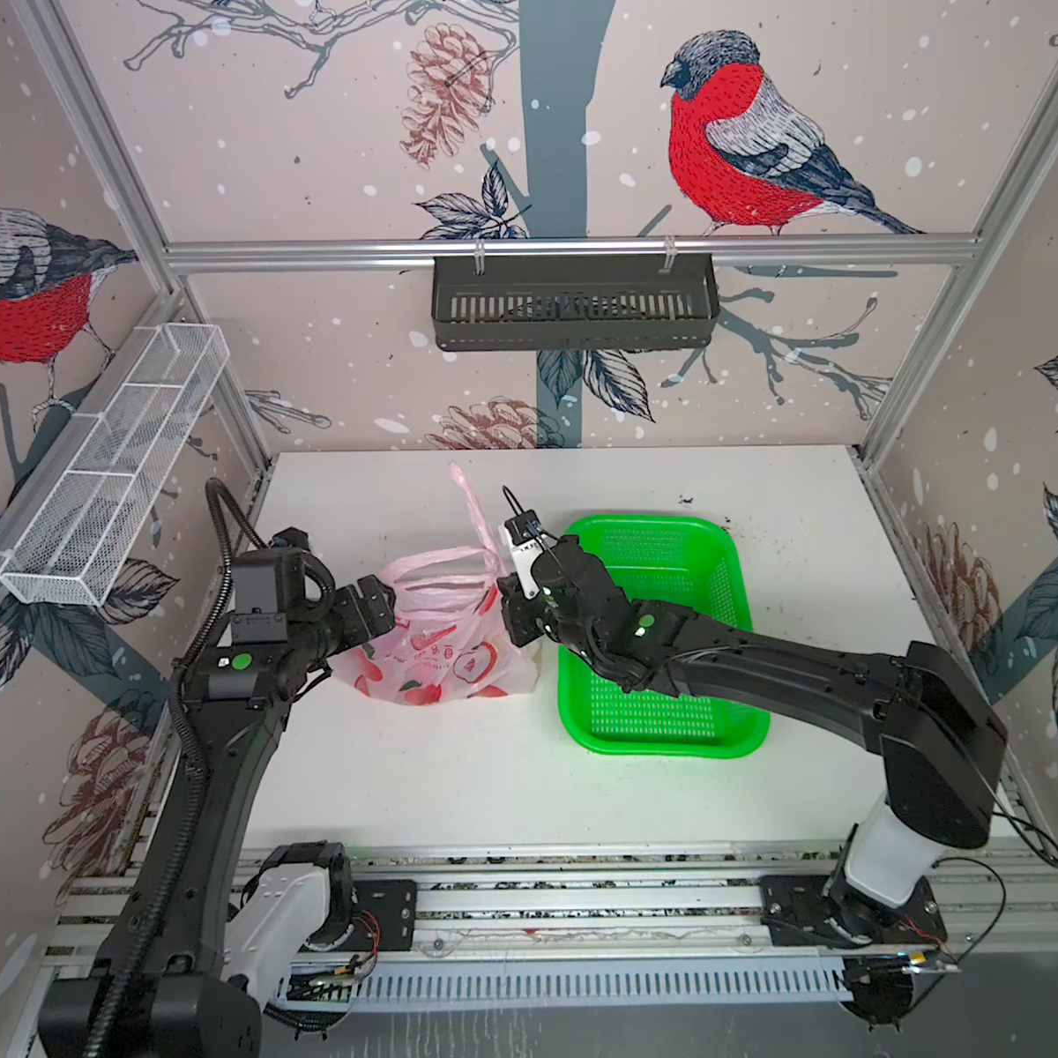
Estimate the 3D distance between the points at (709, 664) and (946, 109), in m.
0.826
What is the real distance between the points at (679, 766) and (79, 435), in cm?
86.3
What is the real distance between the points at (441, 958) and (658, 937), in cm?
24.7
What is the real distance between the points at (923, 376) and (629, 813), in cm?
89.3
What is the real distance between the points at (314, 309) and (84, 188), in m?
0.327
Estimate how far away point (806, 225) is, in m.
0.964
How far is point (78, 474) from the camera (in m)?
0.753
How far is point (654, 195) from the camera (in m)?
0.933
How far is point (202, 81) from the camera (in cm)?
80.7
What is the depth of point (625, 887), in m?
0.776
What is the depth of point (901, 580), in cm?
106.2
